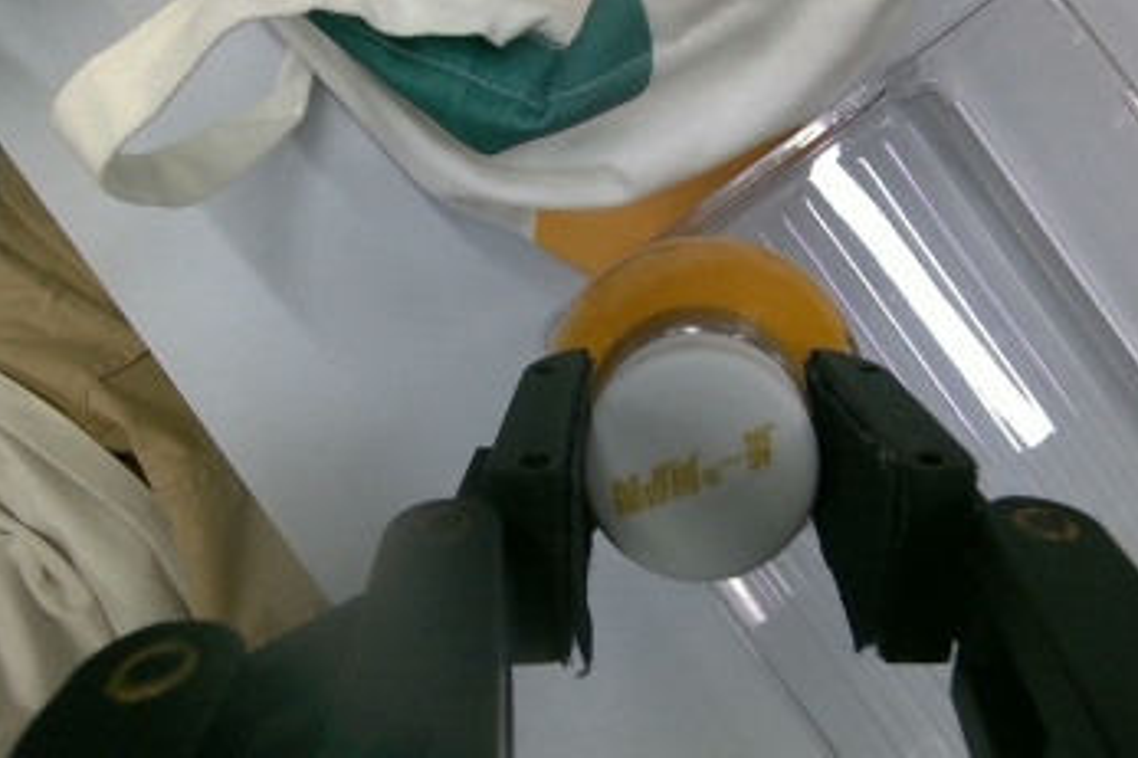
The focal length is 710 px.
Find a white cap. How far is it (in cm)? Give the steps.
Location: (700, 434)
Edges: (703, 333), (703, 579)
Size in pixels = 579 − 333 = 246 px
Physical size ≈ 3.1 cm
Distance from the camera = focal length × physical size / size in pixels = 710 × 3.1 / 246 = 8.9 cm
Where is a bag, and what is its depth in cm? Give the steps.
Location: (532, 116)
Edges: (57, 100), (834, 100)
Size in pixels = 834 − 57 = 777 px
Physical size ≈ 20.0 cm
Distance from the camera = focal length × physical size / size in pixels = 710 × 20.0 / 777 = 18.3 cm
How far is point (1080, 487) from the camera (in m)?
0.25
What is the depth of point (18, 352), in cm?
36.4
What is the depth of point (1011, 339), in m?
0.25
